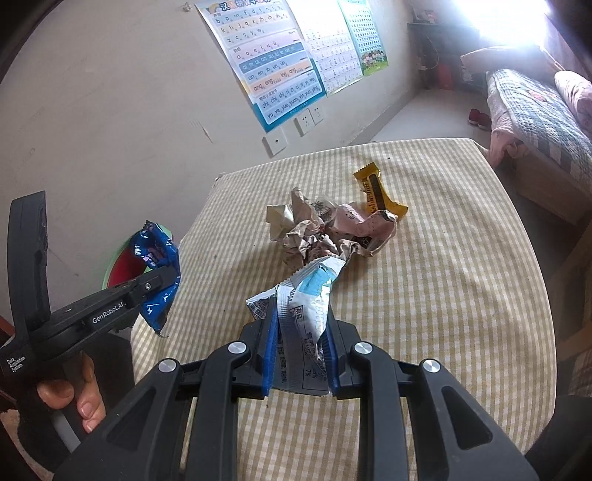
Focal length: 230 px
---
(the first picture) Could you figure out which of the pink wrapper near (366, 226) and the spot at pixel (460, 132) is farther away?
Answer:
spot at pixel (460, 132)
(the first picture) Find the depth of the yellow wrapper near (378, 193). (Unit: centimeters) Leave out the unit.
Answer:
24.1
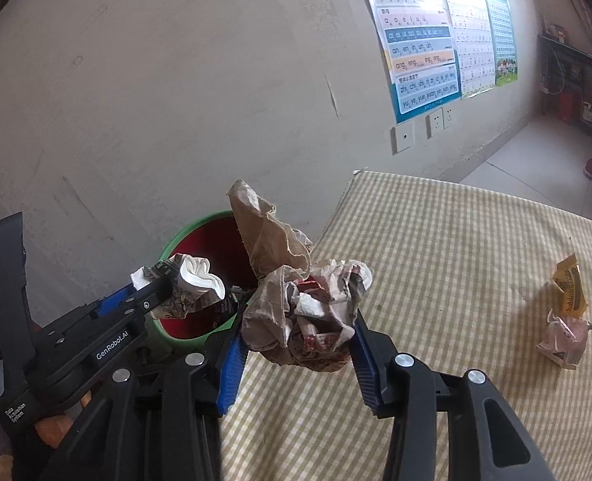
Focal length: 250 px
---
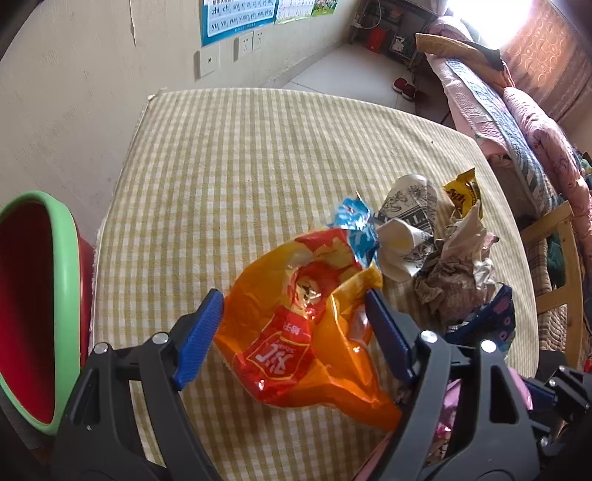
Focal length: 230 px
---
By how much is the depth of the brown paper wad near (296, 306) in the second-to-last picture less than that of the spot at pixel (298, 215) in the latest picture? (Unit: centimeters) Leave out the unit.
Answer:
7.8
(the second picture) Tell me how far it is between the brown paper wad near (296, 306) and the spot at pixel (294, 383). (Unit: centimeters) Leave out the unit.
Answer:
17.4
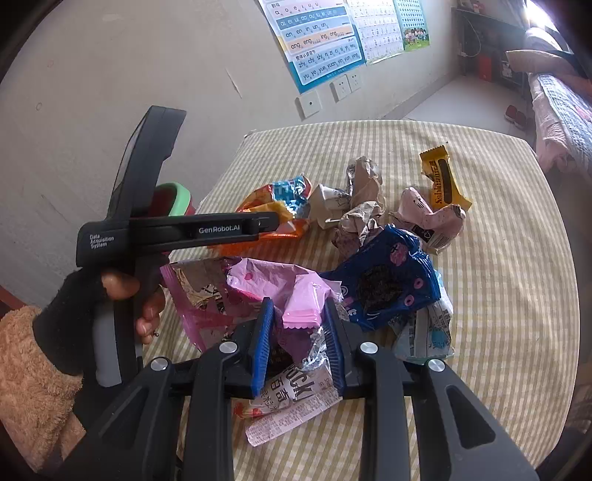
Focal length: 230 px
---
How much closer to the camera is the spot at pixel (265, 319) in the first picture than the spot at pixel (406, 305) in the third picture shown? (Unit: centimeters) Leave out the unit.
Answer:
6.6
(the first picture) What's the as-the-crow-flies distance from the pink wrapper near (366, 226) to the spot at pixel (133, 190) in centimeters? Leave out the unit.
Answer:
62.3
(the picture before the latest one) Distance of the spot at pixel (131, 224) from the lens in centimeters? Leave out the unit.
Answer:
14.6
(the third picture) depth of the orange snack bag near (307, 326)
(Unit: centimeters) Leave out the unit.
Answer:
9.4
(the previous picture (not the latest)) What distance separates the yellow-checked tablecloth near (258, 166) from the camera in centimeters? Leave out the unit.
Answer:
18.9
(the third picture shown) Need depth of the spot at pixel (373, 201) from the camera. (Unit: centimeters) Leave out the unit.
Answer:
19.5
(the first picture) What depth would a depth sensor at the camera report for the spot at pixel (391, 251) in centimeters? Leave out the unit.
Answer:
23.1
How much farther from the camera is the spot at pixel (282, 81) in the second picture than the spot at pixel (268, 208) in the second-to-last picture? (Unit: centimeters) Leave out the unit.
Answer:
28.1
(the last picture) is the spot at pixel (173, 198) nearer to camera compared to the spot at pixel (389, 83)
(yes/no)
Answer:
Yes
